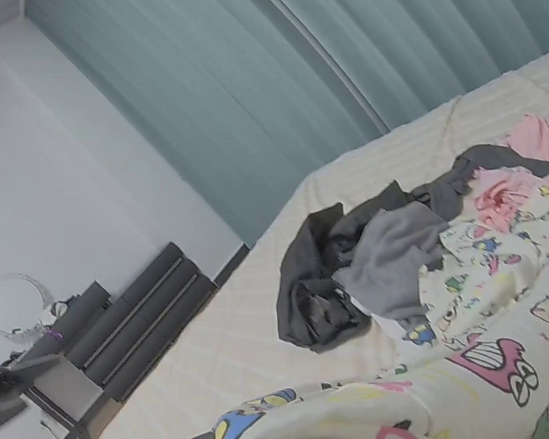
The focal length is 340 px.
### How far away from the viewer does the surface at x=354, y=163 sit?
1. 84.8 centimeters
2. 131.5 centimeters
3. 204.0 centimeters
2.

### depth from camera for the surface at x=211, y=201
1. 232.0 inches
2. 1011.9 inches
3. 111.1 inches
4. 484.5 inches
3.

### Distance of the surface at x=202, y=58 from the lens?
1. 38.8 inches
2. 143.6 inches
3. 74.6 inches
3.

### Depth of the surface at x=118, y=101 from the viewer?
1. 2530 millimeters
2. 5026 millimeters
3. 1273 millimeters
1.

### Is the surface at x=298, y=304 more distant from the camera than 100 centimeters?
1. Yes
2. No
2.

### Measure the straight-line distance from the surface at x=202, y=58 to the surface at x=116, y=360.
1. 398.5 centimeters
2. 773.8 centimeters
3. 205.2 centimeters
3.

